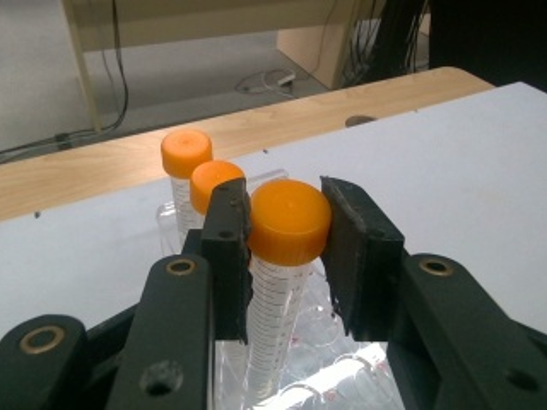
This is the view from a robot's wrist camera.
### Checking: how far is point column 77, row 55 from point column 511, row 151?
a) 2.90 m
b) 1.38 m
b

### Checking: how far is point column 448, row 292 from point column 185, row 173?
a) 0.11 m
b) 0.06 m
a

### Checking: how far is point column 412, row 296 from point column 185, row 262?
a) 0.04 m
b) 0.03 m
a

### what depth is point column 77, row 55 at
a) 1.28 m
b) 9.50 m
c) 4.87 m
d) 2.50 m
a

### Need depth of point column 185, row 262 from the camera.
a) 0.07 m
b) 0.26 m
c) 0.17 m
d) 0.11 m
a

